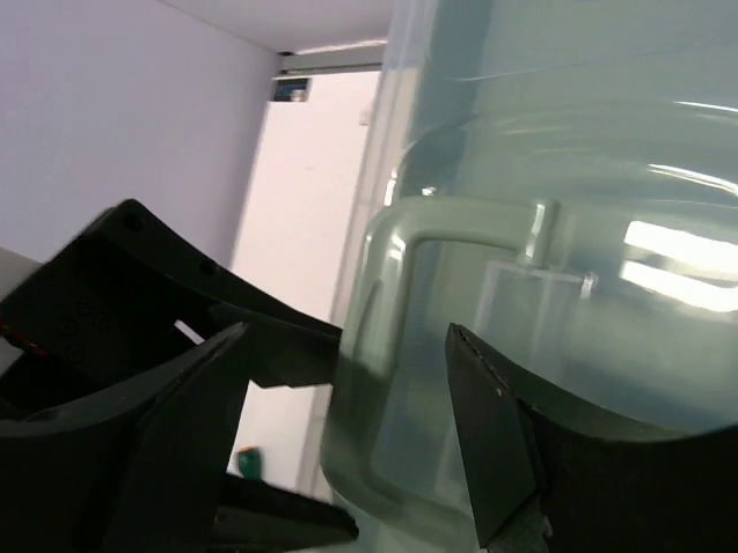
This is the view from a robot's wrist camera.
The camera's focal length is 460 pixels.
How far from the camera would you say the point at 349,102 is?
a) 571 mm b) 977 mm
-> a
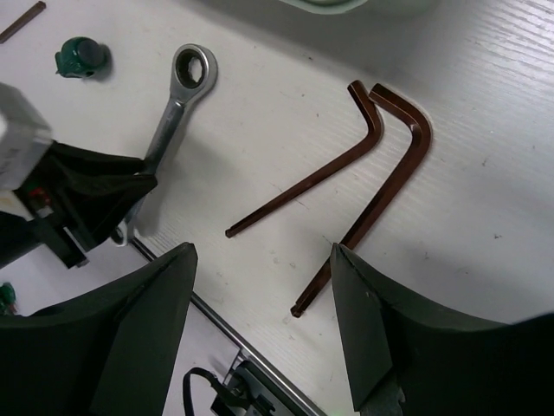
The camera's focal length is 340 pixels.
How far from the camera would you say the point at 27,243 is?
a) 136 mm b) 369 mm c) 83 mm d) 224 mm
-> d
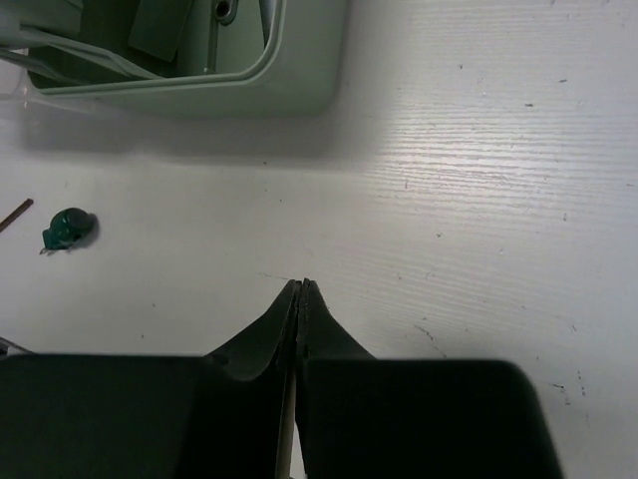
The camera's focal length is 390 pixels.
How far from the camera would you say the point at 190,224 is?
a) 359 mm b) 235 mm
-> a
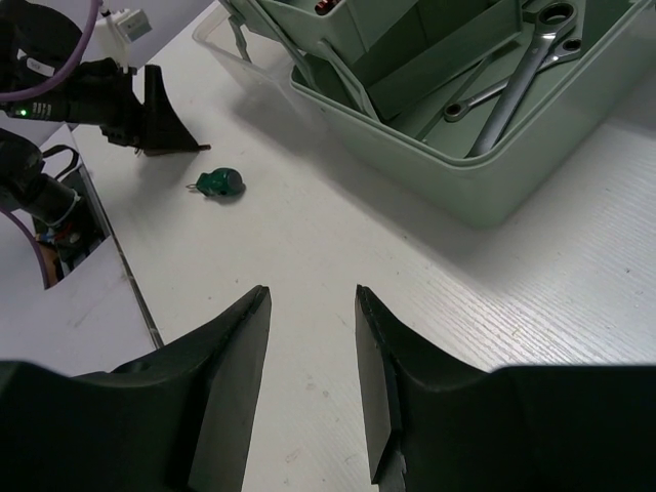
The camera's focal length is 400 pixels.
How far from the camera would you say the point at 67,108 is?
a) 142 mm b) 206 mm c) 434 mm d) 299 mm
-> c
